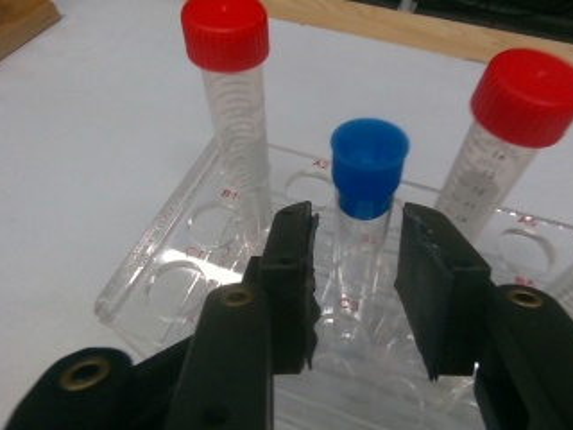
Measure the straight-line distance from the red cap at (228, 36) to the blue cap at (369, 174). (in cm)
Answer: About 5.1 cm.
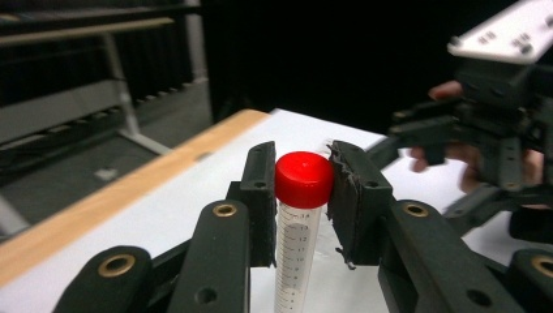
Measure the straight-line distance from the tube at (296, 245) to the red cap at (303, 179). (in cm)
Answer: About 3.2 cm.
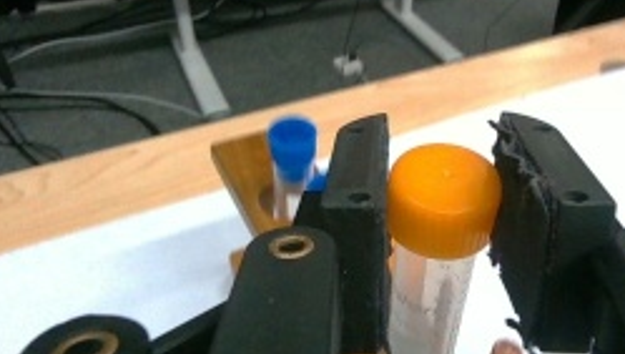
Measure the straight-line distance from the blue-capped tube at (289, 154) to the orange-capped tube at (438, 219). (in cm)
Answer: About 10.5 cm.
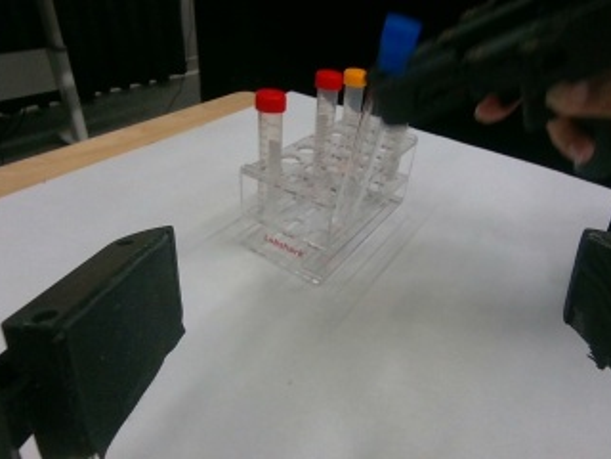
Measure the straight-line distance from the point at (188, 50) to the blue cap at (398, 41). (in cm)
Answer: About 279.4 cm.
